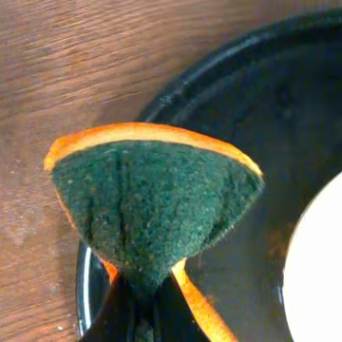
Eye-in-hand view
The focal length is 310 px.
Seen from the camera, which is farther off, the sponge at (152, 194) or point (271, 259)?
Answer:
Point (271, 259), it's more distant.
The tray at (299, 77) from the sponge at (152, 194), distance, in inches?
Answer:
Best guess: 7.2 inches.
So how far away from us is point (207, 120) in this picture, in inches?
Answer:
Close to 8.5 inches.
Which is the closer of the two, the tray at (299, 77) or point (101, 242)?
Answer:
Should be point (101, 242).
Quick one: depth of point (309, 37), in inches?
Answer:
It's roughly 8.1 inches from the lens.
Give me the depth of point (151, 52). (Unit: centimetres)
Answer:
21.5 centimetres.
